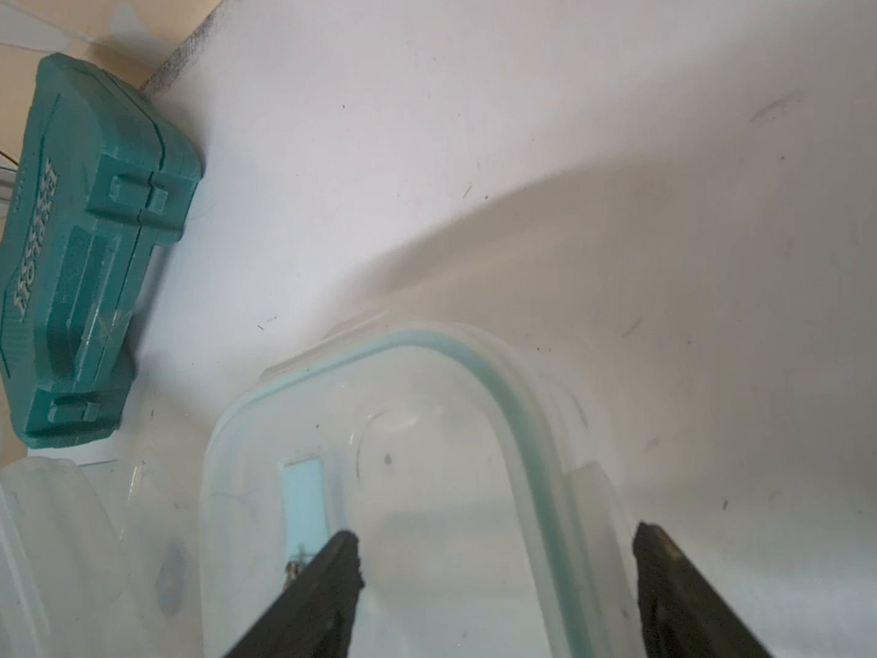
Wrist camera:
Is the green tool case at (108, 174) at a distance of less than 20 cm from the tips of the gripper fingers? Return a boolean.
False
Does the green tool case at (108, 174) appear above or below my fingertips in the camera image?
Above
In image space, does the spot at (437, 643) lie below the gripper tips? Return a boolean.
True
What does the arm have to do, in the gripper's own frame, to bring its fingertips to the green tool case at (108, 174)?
Left: 25.0 cm; up: 4.9 cm; forward: 21.3 cm
